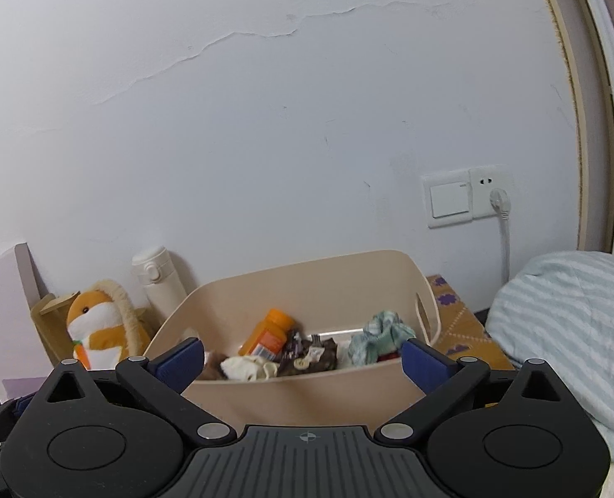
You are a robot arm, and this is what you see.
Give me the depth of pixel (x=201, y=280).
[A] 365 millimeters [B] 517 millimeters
[B]

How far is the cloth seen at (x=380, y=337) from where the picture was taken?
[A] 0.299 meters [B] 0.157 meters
[A]

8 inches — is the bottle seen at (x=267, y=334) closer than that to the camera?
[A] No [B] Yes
[A]

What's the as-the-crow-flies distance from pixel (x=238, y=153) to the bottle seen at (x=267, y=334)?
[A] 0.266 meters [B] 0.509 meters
[A]

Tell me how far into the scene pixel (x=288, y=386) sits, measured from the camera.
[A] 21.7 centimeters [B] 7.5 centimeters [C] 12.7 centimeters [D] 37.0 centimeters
[A]

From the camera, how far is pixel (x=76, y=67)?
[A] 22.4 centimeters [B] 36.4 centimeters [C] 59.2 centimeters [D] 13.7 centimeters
[B]

